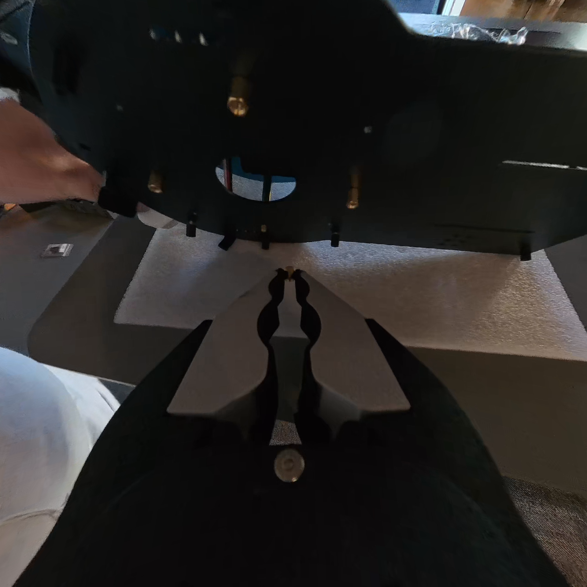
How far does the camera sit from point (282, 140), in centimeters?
9.7 cm from the camera.
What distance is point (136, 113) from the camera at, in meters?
Roughly 0.090 m from the viewpoint.
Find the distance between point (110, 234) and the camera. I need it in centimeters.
21.1 cm or so.
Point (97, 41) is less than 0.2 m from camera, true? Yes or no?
Yes.
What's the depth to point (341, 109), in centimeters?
8.3 cm from the camera.
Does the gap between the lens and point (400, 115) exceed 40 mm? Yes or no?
Yes.
